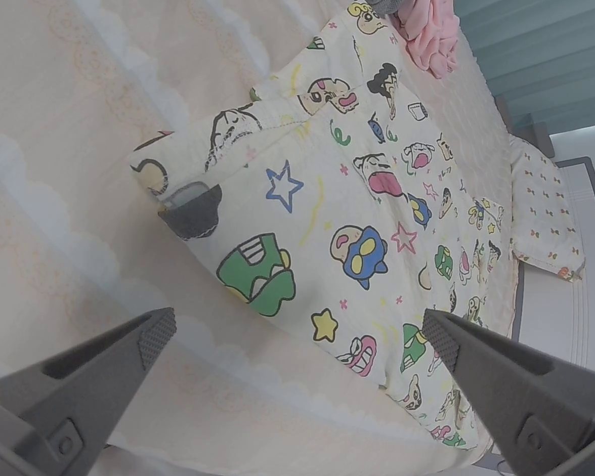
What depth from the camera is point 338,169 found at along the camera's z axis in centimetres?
16.0

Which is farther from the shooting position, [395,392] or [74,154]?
[395,392]

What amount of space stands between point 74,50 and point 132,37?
0.032 meters

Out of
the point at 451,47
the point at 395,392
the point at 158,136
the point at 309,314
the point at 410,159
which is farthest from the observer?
the point at 451,47

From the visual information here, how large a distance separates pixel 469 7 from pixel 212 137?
1.618 metres

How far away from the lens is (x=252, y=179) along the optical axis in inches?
4.83

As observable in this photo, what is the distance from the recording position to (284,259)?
147 mm

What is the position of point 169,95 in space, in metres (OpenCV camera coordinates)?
(-0.067, -0.072, 0.114)

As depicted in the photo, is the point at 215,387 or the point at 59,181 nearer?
the point at 59,181

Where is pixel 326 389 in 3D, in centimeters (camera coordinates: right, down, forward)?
(2.1, 11.3, 18.5)

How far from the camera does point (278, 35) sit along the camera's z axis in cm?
15.9

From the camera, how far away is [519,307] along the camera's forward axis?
3.000ft

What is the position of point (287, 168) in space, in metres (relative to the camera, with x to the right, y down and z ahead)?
(-0.005, -0.037, 0.136)

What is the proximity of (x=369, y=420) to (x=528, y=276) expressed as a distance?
1.187 meters

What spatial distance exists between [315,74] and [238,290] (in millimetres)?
154

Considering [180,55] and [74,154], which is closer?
[74,154]

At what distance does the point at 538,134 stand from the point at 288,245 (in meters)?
1.818

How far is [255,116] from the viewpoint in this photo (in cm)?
12.9

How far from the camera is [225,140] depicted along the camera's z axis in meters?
0.115

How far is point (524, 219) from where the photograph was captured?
31.60 inches

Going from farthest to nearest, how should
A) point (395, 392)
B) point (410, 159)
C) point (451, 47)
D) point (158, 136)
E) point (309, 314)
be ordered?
1. point (451, 47)
2. point (410, 159)
3. point (395, 392)
4. point (309, 314)
5. point (158, 136)

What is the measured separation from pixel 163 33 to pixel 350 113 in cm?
13.6

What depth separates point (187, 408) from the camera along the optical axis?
12.4 cm
